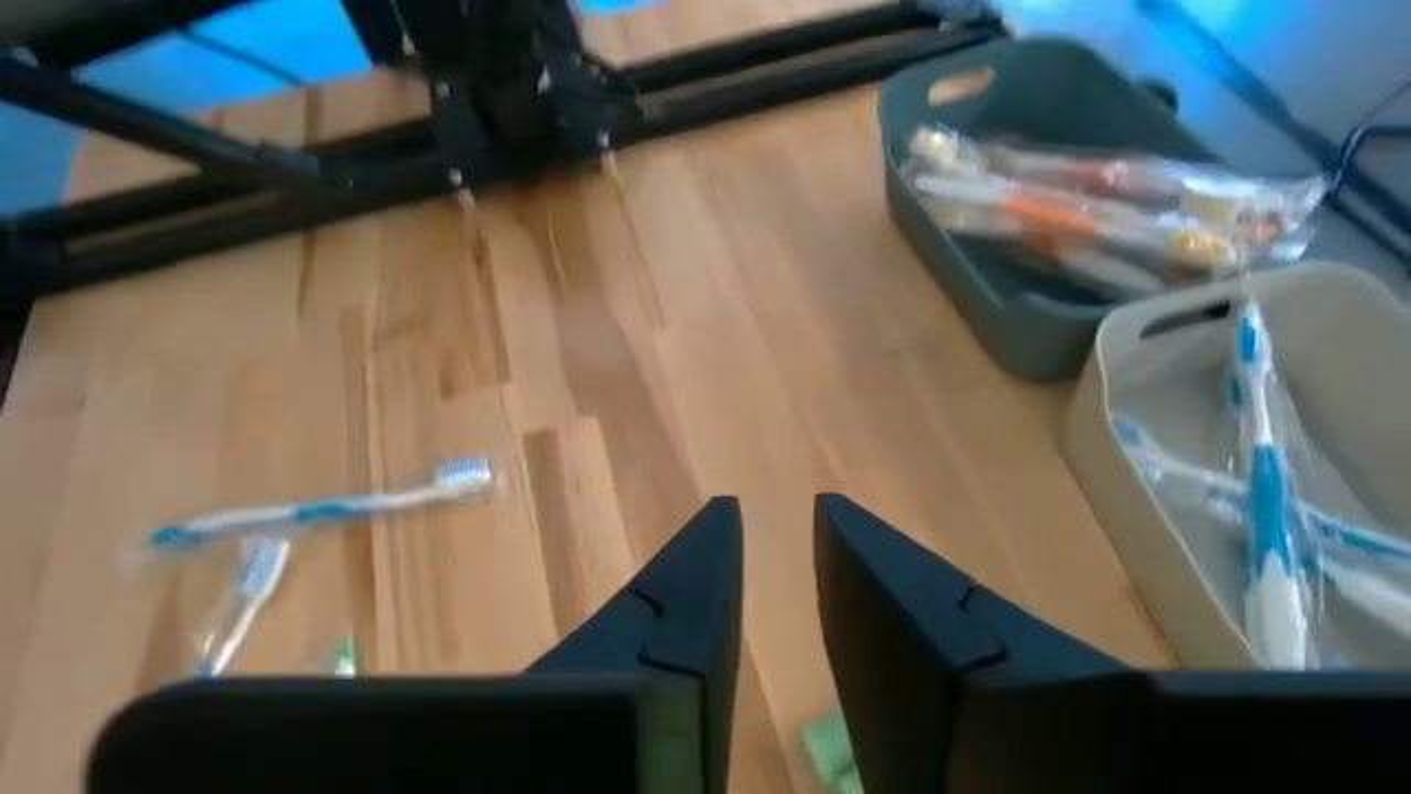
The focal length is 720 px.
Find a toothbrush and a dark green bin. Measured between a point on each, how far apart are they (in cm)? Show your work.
Toothbrush: pixel (464, 477), depth ~ 39.3 cm
Dark green bin: pixel (1061, 100), depth ~ 45.3 cm
Difference in the image plane ~ 43.0 cm
Depth difference = 45.3 - 39.3 = 6.0 cm
Distance = sqrt(difference in the image plane**2 + depth difference**2) = sqrt(43.0**2 + 6.0**2) = 43.4 cm
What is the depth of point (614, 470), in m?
0.390
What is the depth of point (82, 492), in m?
0.404
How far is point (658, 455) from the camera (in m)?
0.394
